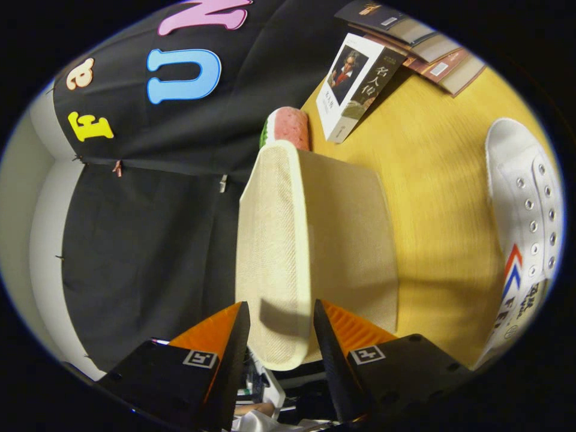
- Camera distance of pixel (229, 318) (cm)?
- about 11 cm
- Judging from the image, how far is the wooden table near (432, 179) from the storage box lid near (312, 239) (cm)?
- about 17 cm
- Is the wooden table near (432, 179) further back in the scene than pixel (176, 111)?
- no
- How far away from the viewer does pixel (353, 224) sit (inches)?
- about 8 in
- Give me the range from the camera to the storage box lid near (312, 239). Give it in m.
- about 0.17 m
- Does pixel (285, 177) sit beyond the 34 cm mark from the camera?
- no
